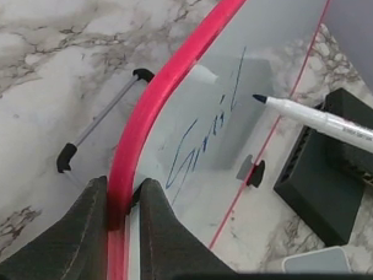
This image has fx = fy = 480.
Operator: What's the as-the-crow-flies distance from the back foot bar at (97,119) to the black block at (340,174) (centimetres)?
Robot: I'd say 30.8 cm.
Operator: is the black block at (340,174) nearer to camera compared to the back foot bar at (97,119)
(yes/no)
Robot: No.
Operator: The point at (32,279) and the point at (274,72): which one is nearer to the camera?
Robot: It looks like the point at (32,279) is nearer.
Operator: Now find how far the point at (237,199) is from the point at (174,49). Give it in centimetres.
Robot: About 17.4 cm.
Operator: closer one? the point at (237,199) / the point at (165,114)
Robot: It looks like the point at (165,114) is nearer.
